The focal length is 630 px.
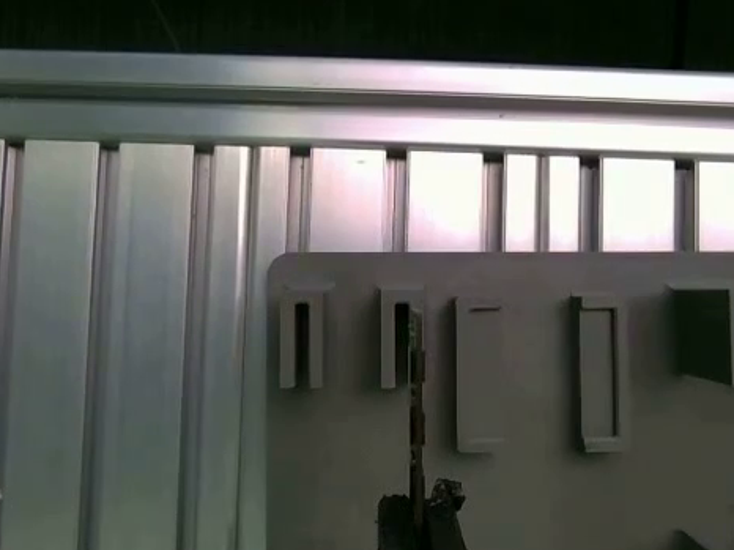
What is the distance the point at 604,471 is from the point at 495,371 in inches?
2.38

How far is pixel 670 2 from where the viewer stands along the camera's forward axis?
3.330ft

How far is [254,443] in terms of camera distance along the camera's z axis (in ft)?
0.82

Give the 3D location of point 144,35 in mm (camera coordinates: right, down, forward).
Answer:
(-370, -397, 1018)

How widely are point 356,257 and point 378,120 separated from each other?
0.06 meters

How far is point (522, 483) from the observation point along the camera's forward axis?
245mm

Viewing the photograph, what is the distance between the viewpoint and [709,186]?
0.25 meters

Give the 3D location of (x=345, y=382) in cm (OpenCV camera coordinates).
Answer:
(-0.8, 4.2, 24.5)

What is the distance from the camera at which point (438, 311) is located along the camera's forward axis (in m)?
0.24

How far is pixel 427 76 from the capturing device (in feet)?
0.83

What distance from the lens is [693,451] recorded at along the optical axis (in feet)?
0.80

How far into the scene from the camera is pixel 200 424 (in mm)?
252

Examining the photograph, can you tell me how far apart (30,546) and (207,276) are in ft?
0.42

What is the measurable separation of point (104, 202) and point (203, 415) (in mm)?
95

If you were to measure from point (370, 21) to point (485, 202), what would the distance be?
854 mm

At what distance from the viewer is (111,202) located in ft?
0.83

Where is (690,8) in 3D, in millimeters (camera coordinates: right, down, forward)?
(545, -448, 1018)

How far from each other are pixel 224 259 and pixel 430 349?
9.0 cm
